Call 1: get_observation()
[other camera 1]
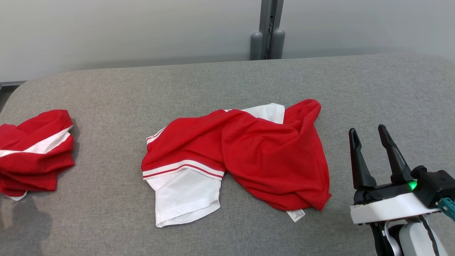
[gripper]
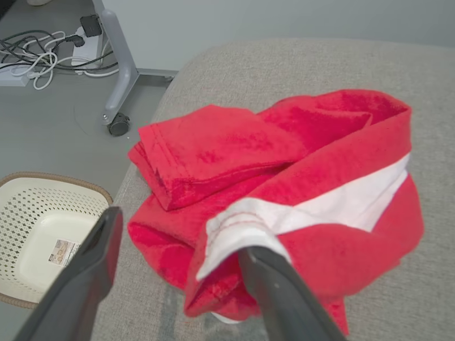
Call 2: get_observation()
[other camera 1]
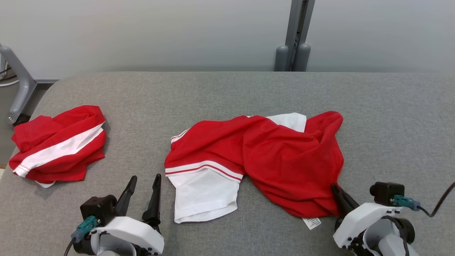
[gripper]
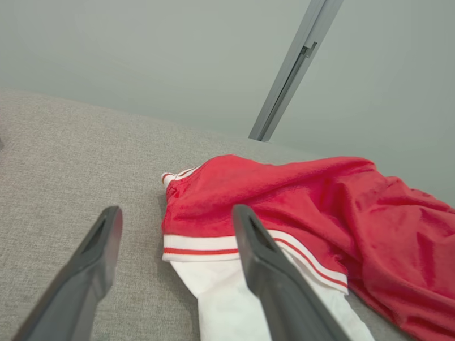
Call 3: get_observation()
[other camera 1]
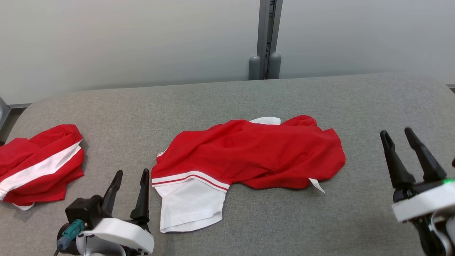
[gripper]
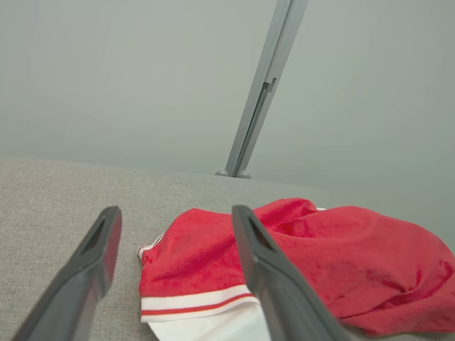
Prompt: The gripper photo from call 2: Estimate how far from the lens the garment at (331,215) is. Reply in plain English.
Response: The picture puts the garment at (331,215) at a depth of 24.2 centimetres.

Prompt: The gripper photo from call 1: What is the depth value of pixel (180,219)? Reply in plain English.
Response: The z-distance from the camera to pixel (180,219) is 16.5 centimetres.

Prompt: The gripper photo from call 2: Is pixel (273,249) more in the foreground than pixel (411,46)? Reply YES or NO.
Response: YES

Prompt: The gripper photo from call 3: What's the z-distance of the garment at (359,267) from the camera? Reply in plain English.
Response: The camera is separated from the garment at (359,267) by 24.6 centimetres.

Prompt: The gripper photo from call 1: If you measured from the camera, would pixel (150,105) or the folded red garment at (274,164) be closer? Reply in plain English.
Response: Comparing pixel (150,105) and the folded red garment at (274,164), the smaller distance from the camera belongs to the folded red garment at (274,164).

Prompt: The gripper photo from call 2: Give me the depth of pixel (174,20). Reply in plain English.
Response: Pixel (174,20) lies at roughly 55.1 centimetres from the camera.

